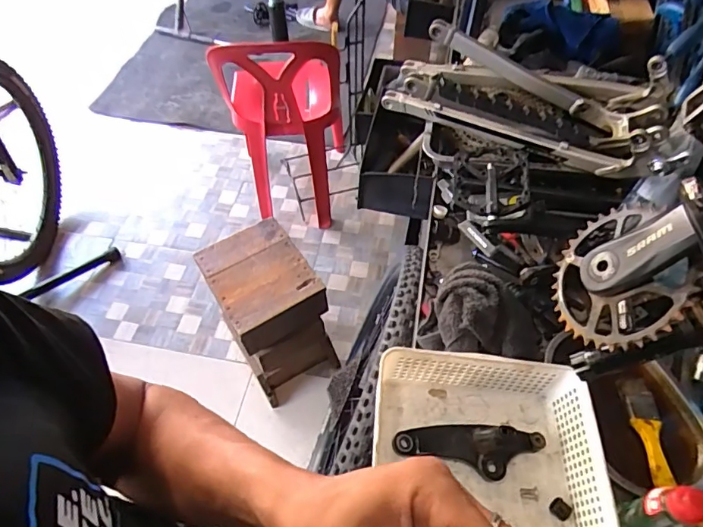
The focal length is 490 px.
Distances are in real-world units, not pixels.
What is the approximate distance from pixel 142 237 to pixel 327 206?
71.7 cm

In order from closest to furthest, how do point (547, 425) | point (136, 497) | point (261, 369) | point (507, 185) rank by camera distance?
point (136, 497) → point (547, 425) → point (507, 185) → point (261, 369)

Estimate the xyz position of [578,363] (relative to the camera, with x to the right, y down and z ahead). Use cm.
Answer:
(21.7, 9.6, 47.1)

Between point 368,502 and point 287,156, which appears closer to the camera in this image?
point 368,502

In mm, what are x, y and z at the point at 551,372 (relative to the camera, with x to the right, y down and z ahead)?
(241, 131, 592)

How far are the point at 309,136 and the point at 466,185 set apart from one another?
3.317 feet

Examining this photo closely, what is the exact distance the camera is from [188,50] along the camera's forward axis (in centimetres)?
257.0

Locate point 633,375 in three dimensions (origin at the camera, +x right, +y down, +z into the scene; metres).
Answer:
(0.367, 0.146, 0.640)

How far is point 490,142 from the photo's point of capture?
78.9cm

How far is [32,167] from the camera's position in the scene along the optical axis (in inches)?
69.78

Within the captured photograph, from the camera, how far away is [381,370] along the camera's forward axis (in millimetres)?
619

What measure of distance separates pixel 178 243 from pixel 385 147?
1.003 metres

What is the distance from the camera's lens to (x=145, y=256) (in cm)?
182.1

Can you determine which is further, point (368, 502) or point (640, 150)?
point (640, 150)

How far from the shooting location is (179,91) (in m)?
2.308

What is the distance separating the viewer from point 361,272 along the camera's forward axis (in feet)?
5.830

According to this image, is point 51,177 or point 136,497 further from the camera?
point 51,177

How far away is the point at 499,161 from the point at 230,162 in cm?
155.6

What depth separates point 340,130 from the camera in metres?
2.019

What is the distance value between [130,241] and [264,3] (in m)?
1.560

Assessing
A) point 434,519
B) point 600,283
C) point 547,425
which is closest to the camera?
point 434,519

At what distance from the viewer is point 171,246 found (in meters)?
1.848

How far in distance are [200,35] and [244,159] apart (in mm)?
898
